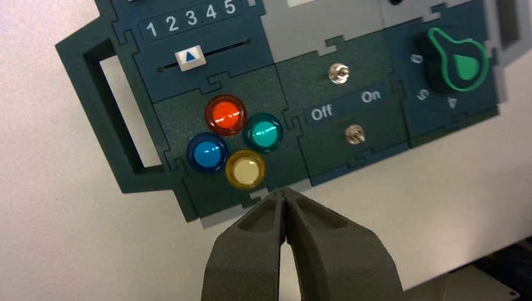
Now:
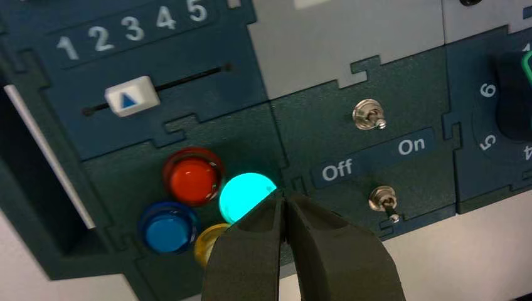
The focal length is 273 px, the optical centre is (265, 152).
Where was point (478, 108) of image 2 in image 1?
[412, 70]
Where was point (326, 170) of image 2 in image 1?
[314, 112]
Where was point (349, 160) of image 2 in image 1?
[329, 105]
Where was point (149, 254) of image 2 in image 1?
[193, 174]
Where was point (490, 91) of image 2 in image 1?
[418, 59]
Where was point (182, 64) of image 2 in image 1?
[220, 39]
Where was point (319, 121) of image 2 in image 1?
[307, 78]
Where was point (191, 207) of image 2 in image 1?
[224, 137]
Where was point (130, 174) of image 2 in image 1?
[183, 112]
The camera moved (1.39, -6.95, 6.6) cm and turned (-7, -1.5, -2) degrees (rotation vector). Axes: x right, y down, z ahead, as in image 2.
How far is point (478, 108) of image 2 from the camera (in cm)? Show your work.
Same point in image 1: (412, 70)
Lens distortion: small
With the camera's turn undone = (412, 70) rotated by (7, 1.5, 2) degrees = (432, 36)
Parallax in y = 36 - 108 = -72 px
Pixels from centre = 36 - 152 = -116 px
Depth = (focal length × move down - pixels from centre × move ahead) / parallax = (273 × (-6.95) - (-116) × 6.6) / (-72) = (-1897.35 - (-765.6)) / (-72) = -1131.75 / (-72) = 15.7 cm
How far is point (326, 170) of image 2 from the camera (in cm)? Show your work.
Same point in image 1: (314, 112)
Lens distortion: small
With the camera's turn undone = (314, 112) rotated by (7, 1.5, 2) degrees = (325, 79)
Parallax in y = 79 - 170 = -91 px
Pixels from centre = 79 - 152 = -73 px
Depth = (focal length × move down - pixels from centre × move ahead) / parallax = (273 × (-6.95) - (-73) × 6.6) / (-91) = (-1897.35 - (-481.8)) / (-91) = -1415.55 / (-91) = 15.6 cm
